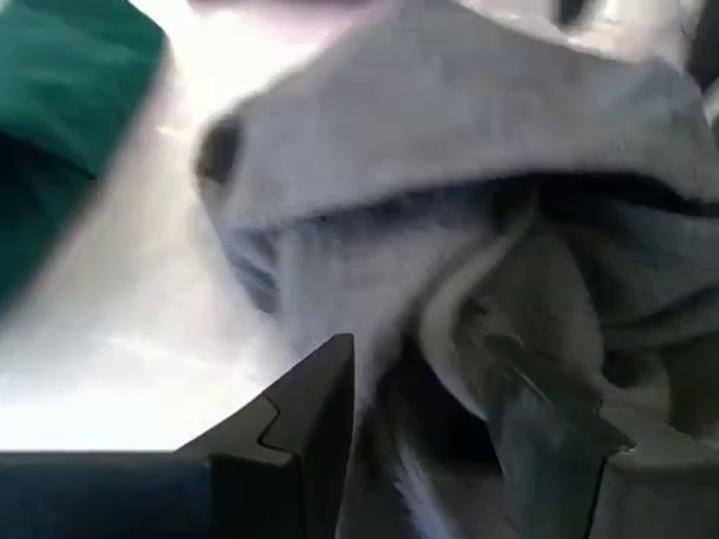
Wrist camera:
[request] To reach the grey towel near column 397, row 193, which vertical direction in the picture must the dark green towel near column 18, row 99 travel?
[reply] down
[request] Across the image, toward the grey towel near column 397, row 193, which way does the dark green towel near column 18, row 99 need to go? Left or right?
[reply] right
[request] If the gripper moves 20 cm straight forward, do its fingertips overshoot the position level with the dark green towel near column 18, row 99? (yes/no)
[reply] yes
